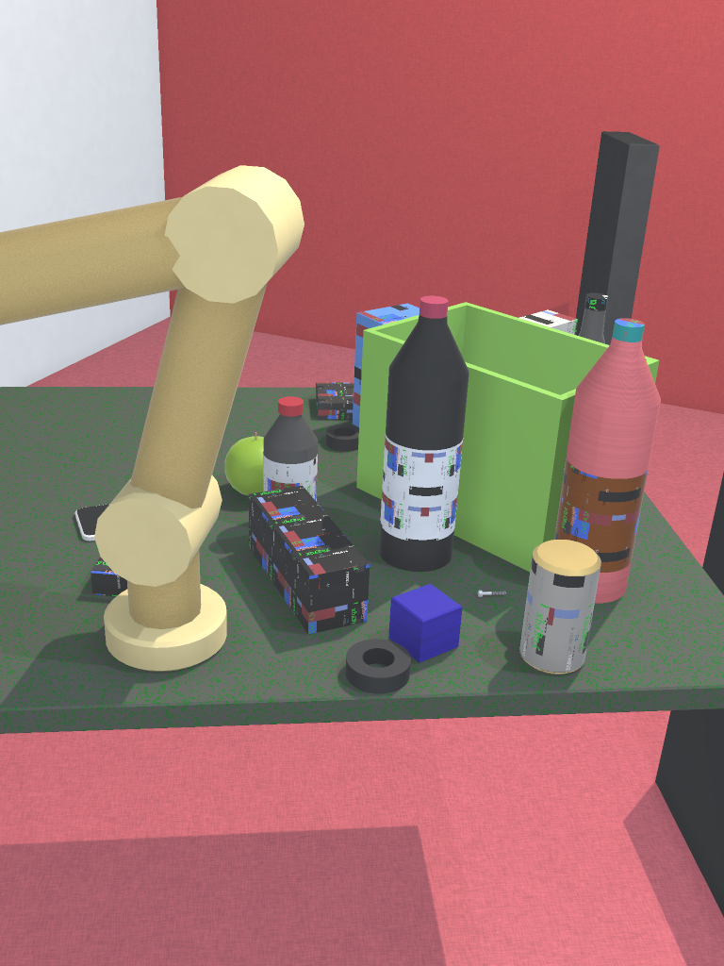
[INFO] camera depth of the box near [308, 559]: 106cm
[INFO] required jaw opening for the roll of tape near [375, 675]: 6cm
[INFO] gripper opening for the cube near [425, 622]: 7cm
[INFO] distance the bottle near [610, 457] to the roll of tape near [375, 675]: 33cm
